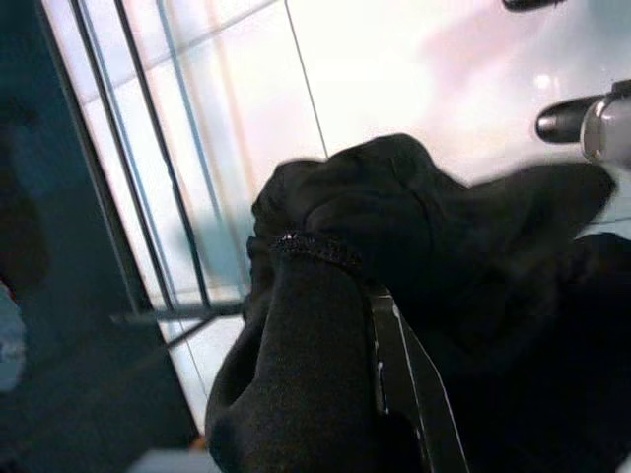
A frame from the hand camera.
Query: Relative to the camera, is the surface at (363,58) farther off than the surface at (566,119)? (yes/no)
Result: Yes.
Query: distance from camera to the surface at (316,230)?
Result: About 0.106m.
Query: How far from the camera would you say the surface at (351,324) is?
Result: About 0.080m.
